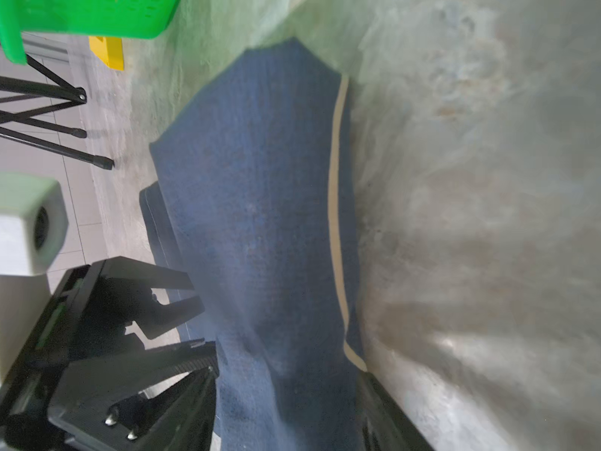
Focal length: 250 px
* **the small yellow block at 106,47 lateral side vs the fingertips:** left
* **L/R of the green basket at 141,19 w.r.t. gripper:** left
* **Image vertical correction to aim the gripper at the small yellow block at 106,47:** up
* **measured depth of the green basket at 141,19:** 7.1 inches
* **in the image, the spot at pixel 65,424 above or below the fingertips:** below
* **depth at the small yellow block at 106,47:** 11.5 inches
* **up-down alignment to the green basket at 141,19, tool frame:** up by 5.4 inches
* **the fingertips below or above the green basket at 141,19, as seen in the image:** below
